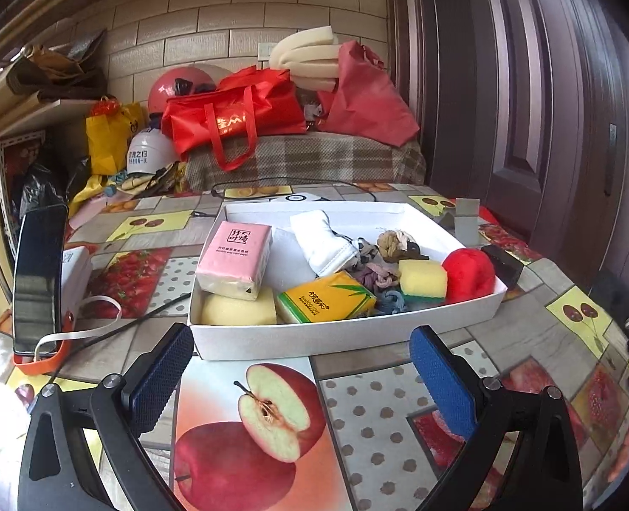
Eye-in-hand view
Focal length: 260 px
What depth does the camera see the white box @ (347, 335) at (meters)?
=> Approx. 0.190 metres
Who's farther from the camera here, the spot at (383, 196) or the spot at (488, 182)?
=> The spot at (488, 182)
Depth estimate for the spot at (398, 110), please. Give it in meters.
=> Approx. 0.647 metres
Depth estimate for the spot at (117, 320), please. Give it in meters.
=> Approx. 0.198 metres
